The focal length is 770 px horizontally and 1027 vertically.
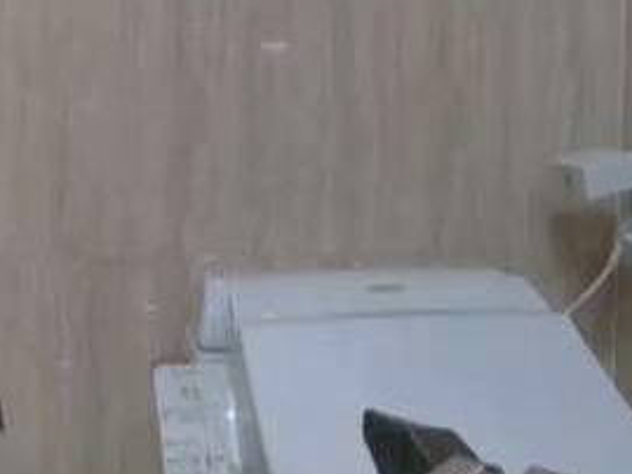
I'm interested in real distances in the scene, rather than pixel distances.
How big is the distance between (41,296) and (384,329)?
0.499 meters

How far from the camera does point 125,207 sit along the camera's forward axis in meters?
1.095

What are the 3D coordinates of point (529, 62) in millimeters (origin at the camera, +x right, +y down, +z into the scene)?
(317, -204, 1266)

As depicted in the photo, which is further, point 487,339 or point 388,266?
point 388,266

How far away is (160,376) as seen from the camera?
89.7cm

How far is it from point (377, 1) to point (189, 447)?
0.642 meters

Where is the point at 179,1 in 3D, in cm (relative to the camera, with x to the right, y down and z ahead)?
(-20.4, -26.2, 111.0)

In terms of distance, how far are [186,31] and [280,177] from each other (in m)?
0.217

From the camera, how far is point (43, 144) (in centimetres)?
105.3

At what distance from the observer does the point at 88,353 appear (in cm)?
107.4

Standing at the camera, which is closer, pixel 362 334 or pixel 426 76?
pixel 362 334

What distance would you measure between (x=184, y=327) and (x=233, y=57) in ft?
1.019

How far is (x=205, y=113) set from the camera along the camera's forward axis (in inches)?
44.55

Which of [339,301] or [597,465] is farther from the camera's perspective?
[339,301]

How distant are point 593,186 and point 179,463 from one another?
69.4 cm

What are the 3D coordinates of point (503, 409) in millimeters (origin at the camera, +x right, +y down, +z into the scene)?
(179, 128, 828)

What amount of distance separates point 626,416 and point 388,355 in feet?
0.766

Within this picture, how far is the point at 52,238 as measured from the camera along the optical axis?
1059 mm

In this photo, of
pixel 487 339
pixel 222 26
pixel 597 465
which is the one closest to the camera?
pixel 597 465

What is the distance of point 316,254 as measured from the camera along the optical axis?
1.197m

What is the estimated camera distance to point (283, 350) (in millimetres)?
831

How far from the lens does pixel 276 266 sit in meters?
1.178

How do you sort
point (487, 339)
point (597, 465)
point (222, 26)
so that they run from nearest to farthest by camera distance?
point (597, 465)
point (487, 339)
point (222, 26)
